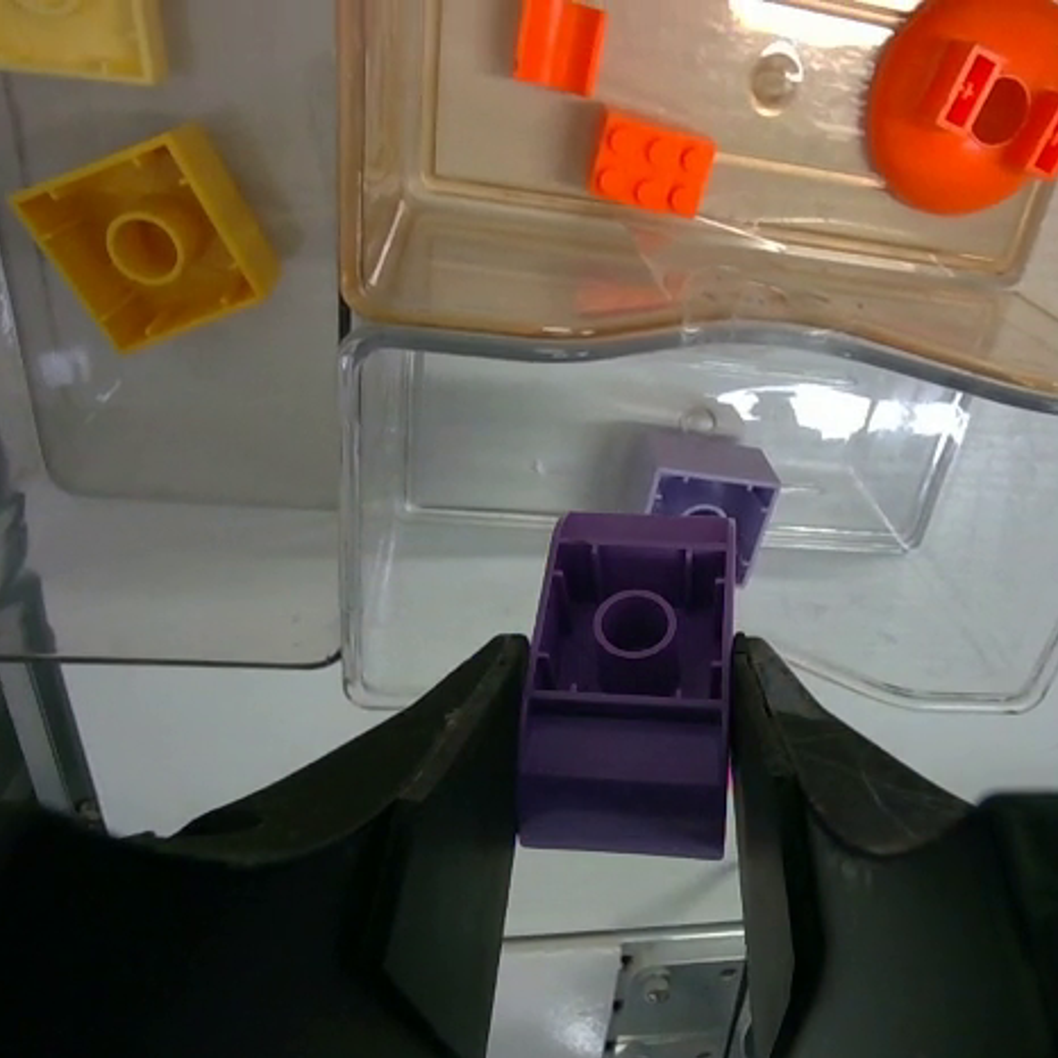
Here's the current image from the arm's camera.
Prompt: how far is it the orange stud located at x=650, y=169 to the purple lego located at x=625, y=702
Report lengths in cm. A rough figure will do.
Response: Straight line: 11 cm.

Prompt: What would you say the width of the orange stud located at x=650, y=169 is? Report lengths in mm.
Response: Something like 16 mm.

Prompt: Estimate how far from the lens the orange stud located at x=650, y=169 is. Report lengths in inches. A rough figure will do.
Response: 7 in, roughly.

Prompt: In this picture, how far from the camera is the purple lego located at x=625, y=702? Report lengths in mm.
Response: Approximately 130 mm.

